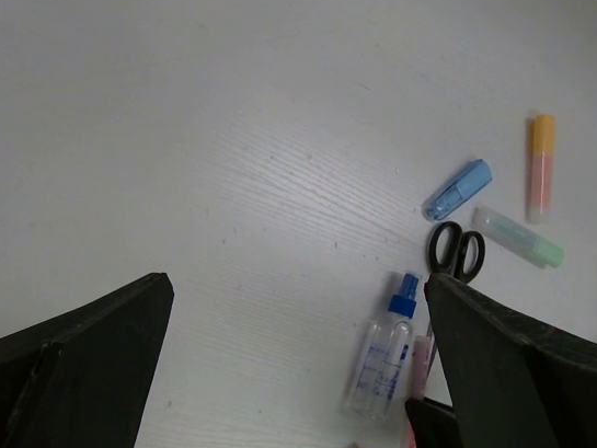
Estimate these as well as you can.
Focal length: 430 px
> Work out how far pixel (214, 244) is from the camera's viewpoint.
Depth: 34 centimetres.
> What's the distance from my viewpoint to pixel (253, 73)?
I'd estimate 35 centimetres.
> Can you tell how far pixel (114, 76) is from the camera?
About 32 centimetres.
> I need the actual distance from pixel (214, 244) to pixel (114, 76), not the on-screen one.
approx 14 centimetres
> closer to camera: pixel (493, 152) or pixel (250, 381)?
Pixel (250, 381) sits closer.
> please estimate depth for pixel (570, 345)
8 centimetres from the camera.
